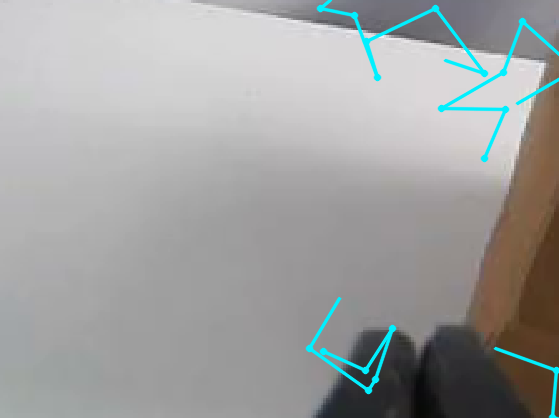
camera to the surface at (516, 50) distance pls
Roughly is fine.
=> 84 cm.
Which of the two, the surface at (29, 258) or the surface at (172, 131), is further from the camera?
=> The surface at (172, 131).
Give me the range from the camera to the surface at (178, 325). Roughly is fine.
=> 42 cm.
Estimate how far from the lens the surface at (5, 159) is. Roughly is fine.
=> 51 cm.
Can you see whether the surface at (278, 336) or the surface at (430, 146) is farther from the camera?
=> The surface at (430, 146).
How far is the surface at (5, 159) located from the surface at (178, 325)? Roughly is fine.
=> 14 cm.
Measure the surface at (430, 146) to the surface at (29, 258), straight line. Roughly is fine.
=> 21 cm.
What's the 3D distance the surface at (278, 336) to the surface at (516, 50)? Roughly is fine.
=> 50 cm.
